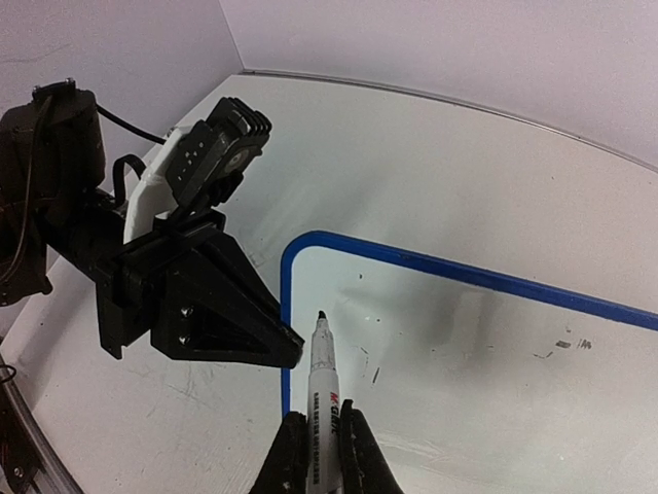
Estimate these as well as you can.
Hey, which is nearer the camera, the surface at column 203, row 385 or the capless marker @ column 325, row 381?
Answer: capless marker @ column 325, row 381
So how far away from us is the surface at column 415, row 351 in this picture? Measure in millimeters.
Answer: 148
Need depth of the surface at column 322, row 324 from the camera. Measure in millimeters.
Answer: 129
